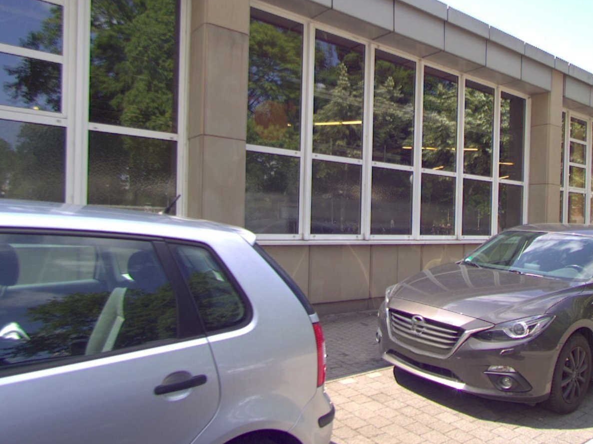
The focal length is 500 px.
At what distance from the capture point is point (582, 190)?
11.7 meters

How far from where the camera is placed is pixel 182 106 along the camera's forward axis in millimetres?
6247

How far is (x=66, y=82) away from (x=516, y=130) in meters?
9.08

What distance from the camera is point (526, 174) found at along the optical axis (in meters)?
10.4

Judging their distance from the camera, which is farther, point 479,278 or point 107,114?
point 107,114

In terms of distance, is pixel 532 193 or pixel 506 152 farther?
pixel 506 152

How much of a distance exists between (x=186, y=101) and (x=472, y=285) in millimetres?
4030

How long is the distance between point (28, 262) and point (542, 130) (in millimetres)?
10448

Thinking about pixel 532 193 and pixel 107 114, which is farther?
pixel 107 114

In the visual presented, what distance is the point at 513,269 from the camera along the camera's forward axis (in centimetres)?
454

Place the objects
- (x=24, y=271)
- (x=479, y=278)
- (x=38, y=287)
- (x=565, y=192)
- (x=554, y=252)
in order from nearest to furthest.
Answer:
(x=24, y=271), (x=38, y=287), (x=479, y=278), (x=554, y=252), (x=565, y=192)

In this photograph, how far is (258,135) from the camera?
37.5 feet

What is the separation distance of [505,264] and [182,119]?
4099 mm

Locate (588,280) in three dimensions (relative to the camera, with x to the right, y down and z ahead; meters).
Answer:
(2.48, 0.47, 3.95)

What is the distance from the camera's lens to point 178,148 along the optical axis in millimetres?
6250

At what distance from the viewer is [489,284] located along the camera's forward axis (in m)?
3.97

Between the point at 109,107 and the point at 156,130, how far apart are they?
17.9 m

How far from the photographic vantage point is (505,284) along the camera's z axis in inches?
157

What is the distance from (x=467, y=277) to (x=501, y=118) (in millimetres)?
6548

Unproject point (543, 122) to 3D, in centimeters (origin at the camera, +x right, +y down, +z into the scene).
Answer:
(532, -206, 1015)

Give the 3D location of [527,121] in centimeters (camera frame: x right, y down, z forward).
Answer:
(505, -212, 1036)

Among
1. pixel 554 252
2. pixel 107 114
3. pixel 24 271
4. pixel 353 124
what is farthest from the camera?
pixel 353 124

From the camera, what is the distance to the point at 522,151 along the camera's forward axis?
10.7 meters
